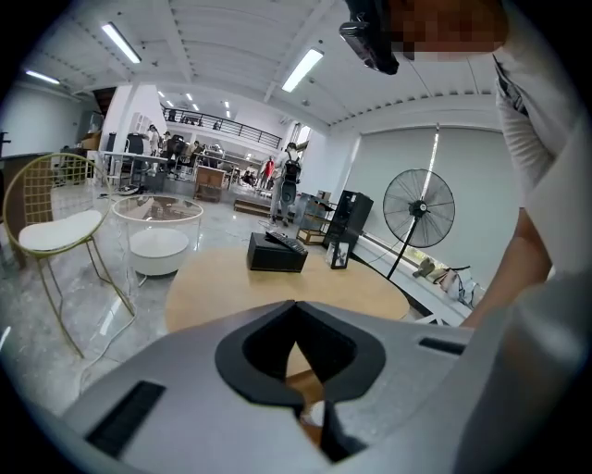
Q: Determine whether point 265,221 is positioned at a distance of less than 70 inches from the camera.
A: No
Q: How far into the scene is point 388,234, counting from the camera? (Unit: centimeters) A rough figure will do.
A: 203 centimeters.
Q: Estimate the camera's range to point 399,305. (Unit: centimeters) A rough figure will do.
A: Estimated at 49 centimeters.
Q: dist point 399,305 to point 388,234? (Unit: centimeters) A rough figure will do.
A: About 192 centimeters.
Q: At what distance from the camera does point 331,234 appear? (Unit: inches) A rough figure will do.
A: 92 inches from the camera.
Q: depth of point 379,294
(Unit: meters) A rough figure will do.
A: Maybe 0.53 meters.
